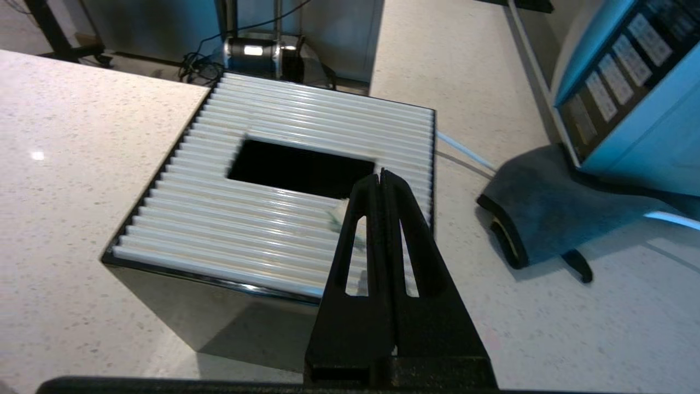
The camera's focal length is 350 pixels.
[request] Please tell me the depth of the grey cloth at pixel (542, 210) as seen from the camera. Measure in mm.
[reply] Approximately 326 millimeters
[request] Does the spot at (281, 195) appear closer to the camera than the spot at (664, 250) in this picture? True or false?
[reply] True
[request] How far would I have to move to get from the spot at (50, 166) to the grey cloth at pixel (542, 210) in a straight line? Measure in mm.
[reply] Approximately 460 millimeters
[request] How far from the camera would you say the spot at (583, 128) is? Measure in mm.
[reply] Approximately 363 millimeters
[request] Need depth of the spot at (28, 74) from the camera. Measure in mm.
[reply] Approximately 398 millimeters
